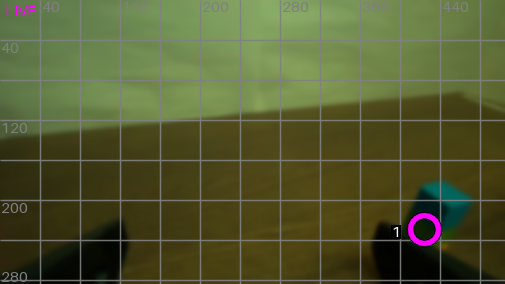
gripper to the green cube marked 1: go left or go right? right
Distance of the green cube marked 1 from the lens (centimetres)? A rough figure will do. 22 cm
